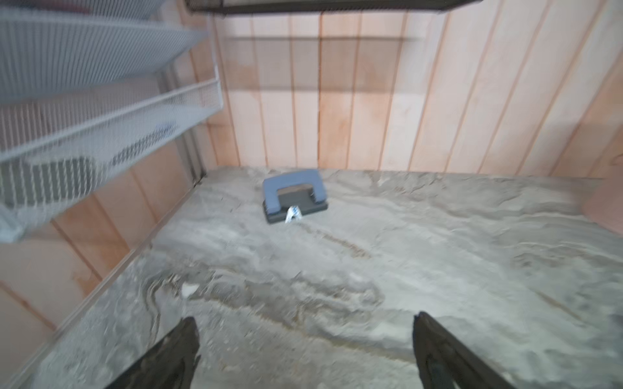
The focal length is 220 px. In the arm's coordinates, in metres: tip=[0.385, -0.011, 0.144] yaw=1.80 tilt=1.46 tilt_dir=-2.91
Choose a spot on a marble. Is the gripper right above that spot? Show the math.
Marble: at (303, 296)
Going straight down, the gripper lands: below the picture
Gap right in the picture ~ -0.006 m
Gap up in the picture ~ 0.097 m
Picture right, in the arm's axes = (cos(yaw), sin(yaw)) = (cos(1.80), sin(1.80)) = (-0.227, 0.974)
Picture up, in the arm's axes = (-sin(yaw), cos(yaw)) = (-0.974, -0.227)
Move = gap right * picture right + gap up * picture up = -0.006 * (-0.227, 0.974) + 0.097 * (-0.974, -0.227) = (-0.093, -0.028) m
New position = tip + move = (0.385, -0.011) + (-0.093, -0.028) = (0.292, -0.039) m
Distance to move = sqrt((-0.093)**2 + (-0.028)**2) = 0.097 m
Lined up (within 0.02 m)? 0.097 >= 0.02, so no
